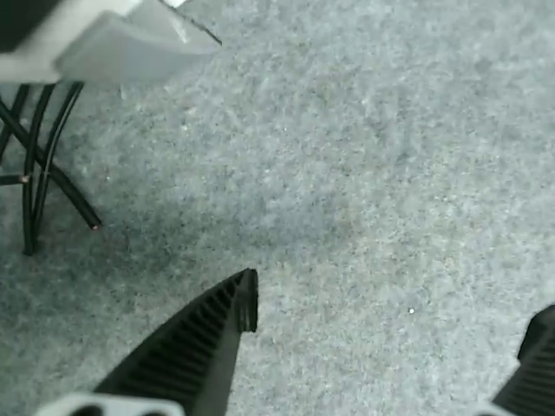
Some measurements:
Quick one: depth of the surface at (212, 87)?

~186 mm

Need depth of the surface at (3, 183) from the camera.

~181 mm

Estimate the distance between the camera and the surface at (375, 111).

~185 mm

